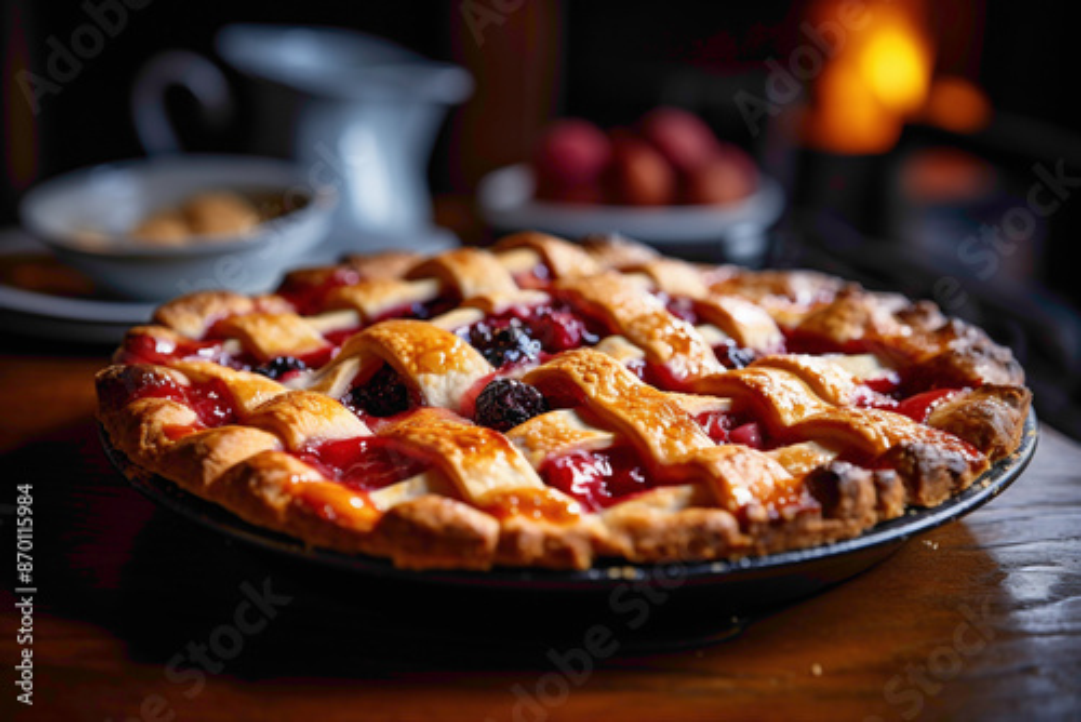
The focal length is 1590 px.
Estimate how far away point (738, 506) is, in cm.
44.0
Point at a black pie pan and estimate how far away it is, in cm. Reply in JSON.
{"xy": [595, 589], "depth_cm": 42.5}
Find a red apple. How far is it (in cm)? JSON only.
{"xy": [679, 137], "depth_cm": 84.3}
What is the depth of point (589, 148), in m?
0.841
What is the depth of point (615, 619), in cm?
44.4
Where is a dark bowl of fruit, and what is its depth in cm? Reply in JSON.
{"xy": [641, 189], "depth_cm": 82.0}
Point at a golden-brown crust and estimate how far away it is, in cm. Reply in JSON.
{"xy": [597, 390], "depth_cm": 48.9}
